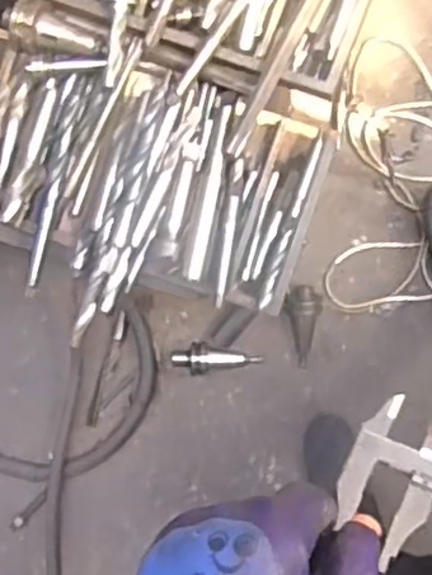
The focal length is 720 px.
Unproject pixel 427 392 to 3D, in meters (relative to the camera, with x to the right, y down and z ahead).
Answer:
(0.354, 0.176, 1.213)

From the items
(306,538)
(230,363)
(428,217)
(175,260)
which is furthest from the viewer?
(230,363)

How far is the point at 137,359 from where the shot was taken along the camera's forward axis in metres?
1.240

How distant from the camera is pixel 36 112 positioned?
821 mm

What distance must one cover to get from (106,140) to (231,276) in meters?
0.208

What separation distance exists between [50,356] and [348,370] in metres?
0.522

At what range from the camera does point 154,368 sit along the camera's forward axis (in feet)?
4.114

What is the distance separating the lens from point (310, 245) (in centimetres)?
119.5

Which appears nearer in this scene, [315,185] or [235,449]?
[315,185]

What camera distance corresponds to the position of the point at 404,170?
117.7 centimetres

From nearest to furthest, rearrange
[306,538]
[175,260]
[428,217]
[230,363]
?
[306,538] < [175,260] < [428,217] < [230,363]

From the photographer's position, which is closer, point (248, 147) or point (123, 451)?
point (248, 147)

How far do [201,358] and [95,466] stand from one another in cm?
27.4

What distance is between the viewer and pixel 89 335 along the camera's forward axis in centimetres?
125.5

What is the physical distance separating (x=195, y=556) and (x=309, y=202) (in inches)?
20.40

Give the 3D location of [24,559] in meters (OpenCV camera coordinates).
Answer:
(-0.344, 0.489, 1.301)

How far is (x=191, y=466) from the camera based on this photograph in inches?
49.96

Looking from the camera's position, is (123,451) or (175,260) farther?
(123,451)

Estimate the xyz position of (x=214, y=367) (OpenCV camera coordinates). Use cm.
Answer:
(-0.3, 13.6, 122.9)

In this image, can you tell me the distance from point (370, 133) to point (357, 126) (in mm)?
24

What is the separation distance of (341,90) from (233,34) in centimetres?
45.3

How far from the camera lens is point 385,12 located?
1.161 meters

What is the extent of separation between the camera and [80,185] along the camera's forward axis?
820 millimetres
